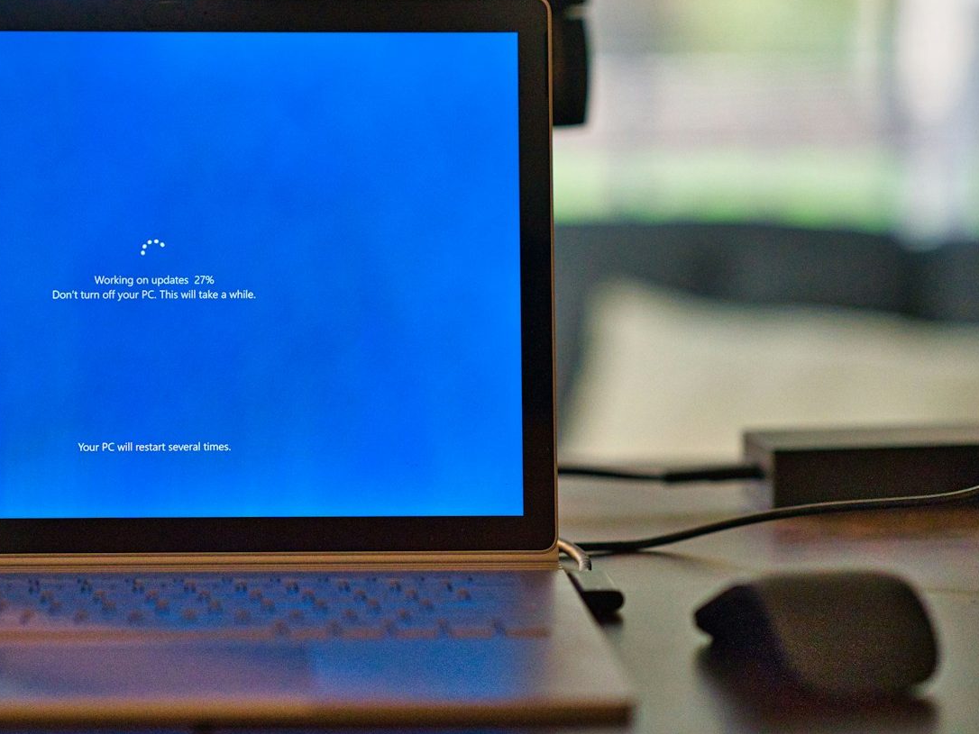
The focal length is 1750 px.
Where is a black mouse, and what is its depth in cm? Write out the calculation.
Location: (827, 631)
Endpoints: (693, 614), (936, 646)
Size in the image = √((936 − 693)² + (646 − 614)²) = 245 px
Real size ≈ 8.1 cm
Distance = focal length × real size ÷ size in the image = 1750 × 8.1 ÷ 245 = 57.9 cm
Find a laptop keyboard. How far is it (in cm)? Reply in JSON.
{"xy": [151, 607], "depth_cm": 62.7}
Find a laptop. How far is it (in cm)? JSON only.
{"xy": [147, 369], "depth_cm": 69.0}
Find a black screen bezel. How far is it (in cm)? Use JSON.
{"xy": [145, 530], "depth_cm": 68.5}
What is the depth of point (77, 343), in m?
0.689
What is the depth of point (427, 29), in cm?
70.0
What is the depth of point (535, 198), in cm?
69.5
